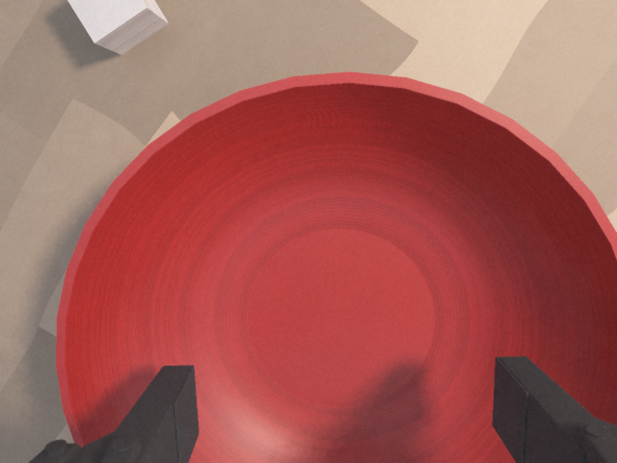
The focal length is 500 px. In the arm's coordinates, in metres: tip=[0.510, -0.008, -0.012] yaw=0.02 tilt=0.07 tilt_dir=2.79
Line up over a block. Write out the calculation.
Block: pixel (119, 21)
Spot straight below the gripper: (343, 338)
Error right in the image ≈ -0.078 m
Error up in the image ≈ 0.125 m
Image right, in the arm's axes = (cos(yaw), sin(yaw)) = (cos(0.02), sin(0.02)) = (1.000, 0.020)
Image up, in the arm's axes = (-sin(yaw), cos(yaw)) = (-0.020, 1.000)
Move = error right × image right + error up × image up = -0.078 × (1.000, 0.020) + 0.125 × (-0.020, 1.000) = (-0.081, 0.123) m
Target = tip + move = (0.510, -0.008) + (-0.081, 0.123) = (0.429, 0.115) m
Length of the move = √((-0.081)² + 0.123²) = 0.147 m
Lined up to begin with (within 0.02 m)? 0.147 ≥ 0.02, so no
